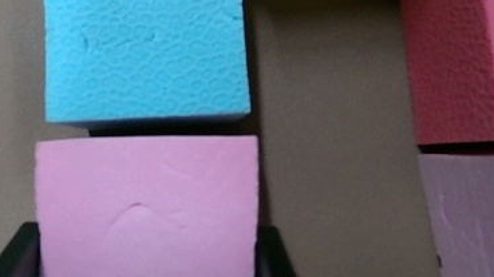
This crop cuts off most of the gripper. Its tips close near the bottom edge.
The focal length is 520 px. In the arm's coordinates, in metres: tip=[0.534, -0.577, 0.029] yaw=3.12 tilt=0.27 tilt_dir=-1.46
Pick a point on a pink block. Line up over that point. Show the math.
Pink block: pixel (149, 217)
Going straight down, the gripper lands at: (149, 264)
Error right in the picture ≈ 0.003 m
Error up in the picture ≈ 0.018 m
Picture right, in the arm's axes = (cos(yaw), sin(yaw)) = (cos(3.12), sin(3.12)) = (-1.000, 0.022)
Picture up, in the arm's axes = (-sin(yaw), cos(yaw)) = (-0.022, -1.000)
Move = error right * picture right + error up * picture up = 0.003 * (-1.000, 0.022) + 0.018 * (-0.022, -1.000) = (-0.003, -0.018) m
Goal = tip + move = (0.534, -0.577) + (-0.003, -0.018) = (0.531, -0.595) m
Length of the move = sqrt((-0.003)^2 + (-0.018)^2) = 0.018 m
Lined up before the move (within 0.02 m)? 0.018 < 0.02, so yes
